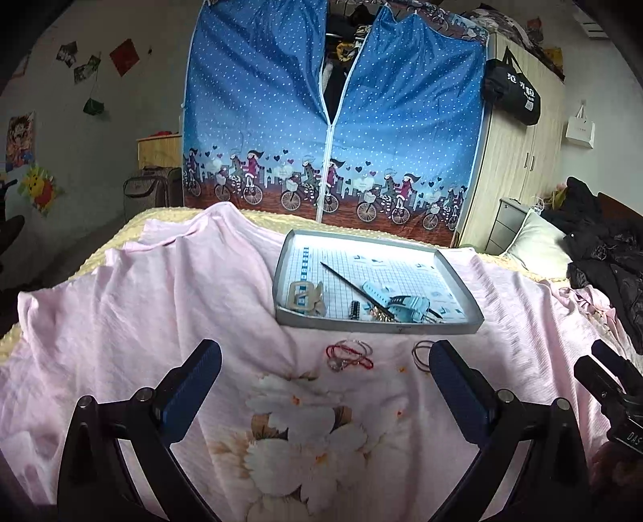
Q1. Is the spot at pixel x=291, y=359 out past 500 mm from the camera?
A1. Nope.

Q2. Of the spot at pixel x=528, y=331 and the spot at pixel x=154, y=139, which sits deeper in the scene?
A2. The spot at pixel x=154, y=139.

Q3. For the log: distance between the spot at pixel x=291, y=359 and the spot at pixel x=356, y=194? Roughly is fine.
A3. 970 mm.

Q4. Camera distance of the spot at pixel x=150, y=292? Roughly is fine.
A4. 283 mm.

